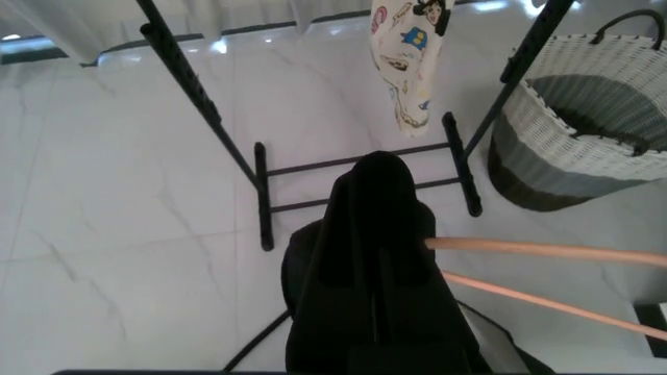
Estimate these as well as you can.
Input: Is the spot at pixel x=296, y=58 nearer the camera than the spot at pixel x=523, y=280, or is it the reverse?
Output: spot at pixel x=523, y=280
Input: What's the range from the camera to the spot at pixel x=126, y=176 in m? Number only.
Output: 1.27
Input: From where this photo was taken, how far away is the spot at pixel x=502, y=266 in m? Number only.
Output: 1.10
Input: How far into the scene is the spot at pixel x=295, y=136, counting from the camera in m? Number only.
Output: 1.31
